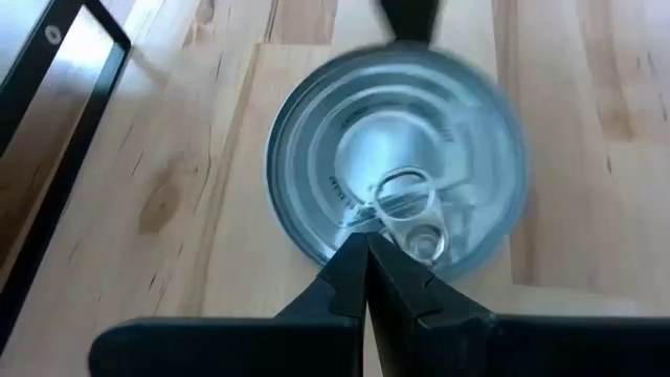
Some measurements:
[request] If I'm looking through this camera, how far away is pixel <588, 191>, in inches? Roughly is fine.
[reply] Estimated at 5 inches.
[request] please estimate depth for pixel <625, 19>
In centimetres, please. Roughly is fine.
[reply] That's 16 centimetres.
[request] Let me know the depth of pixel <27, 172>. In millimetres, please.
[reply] Its depth is about 155 millimetres.
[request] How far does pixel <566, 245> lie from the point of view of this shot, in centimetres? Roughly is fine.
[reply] Pixel <566, 245> sits about 12 centimetres away.
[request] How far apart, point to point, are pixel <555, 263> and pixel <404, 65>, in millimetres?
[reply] Around 89 millimetres.
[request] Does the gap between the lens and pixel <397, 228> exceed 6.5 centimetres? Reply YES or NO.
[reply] YES
